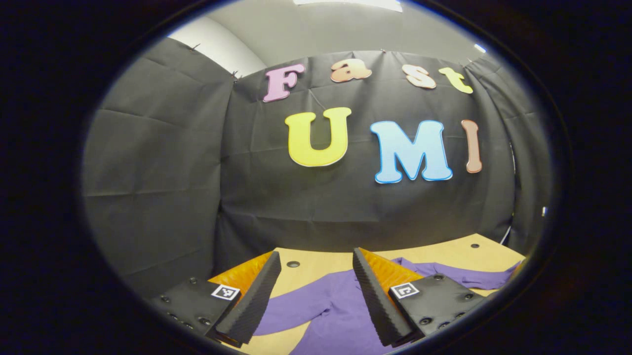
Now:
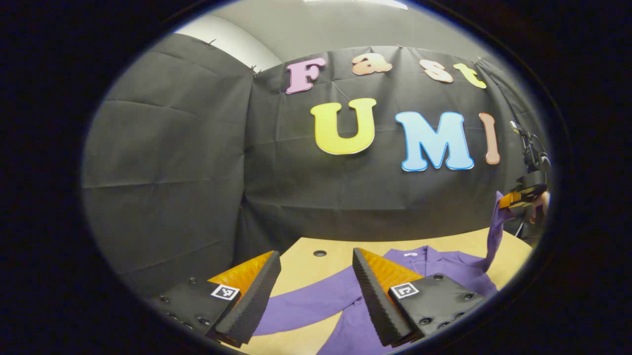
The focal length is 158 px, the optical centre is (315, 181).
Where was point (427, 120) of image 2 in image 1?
[403, 129]
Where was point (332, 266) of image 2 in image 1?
[305, 277]
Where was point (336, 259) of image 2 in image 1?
[310, 270]
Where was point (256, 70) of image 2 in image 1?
[237, 76]
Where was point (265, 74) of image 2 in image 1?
[245, 80]
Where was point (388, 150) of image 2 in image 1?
[362, 162]
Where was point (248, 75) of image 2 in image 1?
[228, 81]
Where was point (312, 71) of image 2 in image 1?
[290, 78]
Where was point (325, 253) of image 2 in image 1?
[298, 264]
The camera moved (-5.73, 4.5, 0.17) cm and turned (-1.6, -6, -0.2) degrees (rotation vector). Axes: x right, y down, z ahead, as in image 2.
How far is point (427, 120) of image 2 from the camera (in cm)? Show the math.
Same point in image 1: (403, 129)
Lens distortion: too large to triangulate
Depth ≈ 59.2 cm
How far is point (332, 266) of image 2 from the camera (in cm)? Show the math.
Same point in image 1: (305, 277)
Lens distortion: too large to triangulate
Depth ≈ 51.5 cm
